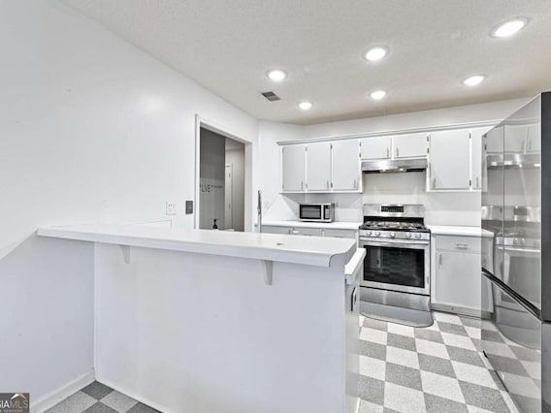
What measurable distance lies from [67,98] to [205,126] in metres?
1.39

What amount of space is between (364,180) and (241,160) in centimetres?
251

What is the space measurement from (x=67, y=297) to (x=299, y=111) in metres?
3.16

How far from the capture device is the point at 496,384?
5.76 feet

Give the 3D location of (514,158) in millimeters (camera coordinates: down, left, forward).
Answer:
(-280, -1390, 1530)

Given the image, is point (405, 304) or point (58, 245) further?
point (405, 304)

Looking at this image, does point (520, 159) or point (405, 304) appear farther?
point (405, 304)

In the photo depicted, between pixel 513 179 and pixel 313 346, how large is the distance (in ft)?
4.89

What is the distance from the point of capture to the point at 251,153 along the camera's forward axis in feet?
12.7

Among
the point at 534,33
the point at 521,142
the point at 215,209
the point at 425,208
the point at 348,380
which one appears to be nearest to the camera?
the point at 348,380

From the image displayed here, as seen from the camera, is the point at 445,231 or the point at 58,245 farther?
the point at 445,231

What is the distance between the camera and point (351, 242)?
1.10 metres

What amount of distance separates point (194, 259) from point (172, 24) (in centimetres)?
163

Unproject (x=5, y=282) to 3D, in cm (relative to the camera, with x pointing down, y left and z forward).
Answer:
(40, 144, 144)

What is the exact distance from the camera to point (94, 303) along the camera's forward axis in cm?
185

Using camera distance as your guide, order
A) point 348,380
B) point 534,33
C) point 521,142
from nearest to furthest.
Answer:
point 348,380, point 521,142, point 534,33

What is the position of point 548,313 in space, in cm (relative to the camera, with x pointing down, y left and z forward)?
(51, -131, 126)

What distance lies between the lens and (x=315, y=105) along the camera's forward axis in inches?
134

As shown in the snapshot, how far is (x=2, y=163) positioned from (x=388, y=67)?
2856 mm

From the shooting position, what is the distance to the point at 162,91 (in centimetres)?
236

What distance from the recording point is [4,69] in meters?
1.41

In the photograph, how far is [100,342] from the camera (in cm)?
183

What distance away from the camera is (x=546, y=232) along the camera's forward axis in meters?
1.25
